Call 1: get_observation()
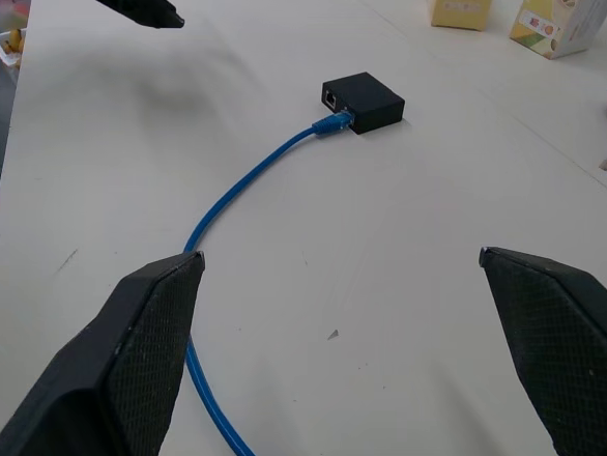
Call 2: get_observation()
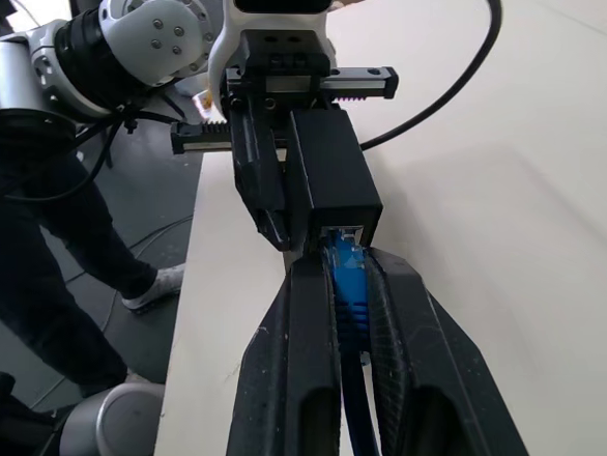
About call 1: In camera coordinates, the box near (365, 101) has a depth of 316 mm.
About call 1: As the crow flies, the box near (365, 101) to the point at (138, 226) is 190 mm.
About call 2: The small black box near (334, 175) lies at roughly 115 mm from the camera.
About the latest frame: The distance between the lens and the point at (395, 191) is 286 mm.
